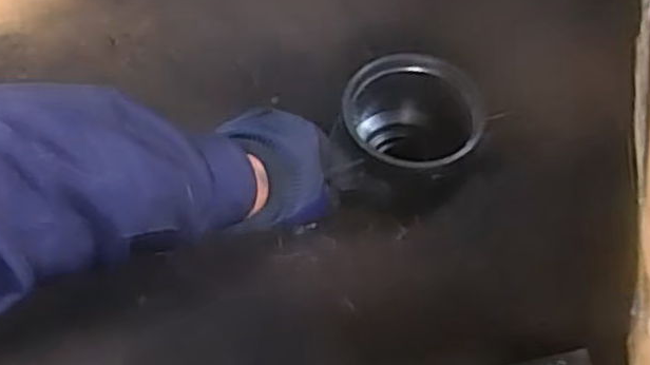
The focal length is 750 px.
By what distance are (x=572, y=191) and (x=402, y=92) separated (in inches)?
6.87

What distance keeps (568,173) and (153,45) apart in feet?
1.449

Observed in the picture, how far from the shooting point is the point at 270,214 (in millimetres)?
513

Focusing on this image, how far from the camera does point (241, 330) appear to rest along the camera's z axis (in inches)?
24.70

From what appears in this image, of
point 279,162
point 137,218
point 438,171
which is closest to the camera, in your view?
point 137,218

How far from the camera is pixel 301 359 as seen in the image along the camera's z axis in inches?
24.18

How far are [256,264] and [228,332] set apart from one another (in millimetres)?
67

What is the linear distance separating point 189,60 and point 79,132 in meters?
0.466

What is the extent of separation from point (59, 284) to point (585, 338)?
435 mm

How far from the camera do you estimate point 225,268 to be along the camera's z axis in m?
0.654

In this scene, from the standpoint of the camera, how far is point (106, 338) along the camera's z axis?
24.08 inches

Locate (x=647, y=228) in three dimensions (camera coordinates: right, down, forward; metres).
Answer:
(0.143, 0.021, 0.341)

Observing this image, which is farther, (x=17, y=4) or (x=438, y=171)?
(x=17, y=4)

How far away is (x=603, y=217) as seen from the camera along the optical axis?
65.9 centimetres

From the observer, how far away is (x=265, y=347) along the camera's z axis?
620 millimetres

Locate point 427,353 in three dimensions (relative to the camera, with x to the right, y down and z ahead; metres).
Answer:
(0.084, 0.141, 0.614)

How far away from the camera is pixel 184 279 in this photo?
646 mm

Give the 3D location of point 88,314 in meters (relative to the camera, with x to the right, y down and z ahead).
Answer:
(-0.200, 0.112, 0.619)

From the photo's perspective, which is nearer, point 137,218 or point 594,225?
point 137,218

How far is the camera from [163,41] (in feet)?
2.662

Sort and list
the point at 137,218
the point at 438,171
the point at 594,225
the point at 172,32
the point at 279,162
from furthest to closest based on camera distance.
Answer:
the point at 172,32
the point at 594,225
the point at 438,171
the point at 279,162
the point at 137,218

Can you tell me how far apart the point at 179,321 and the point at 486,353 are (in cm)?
25.6

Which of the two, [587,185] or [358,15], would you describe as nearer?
[587,185]
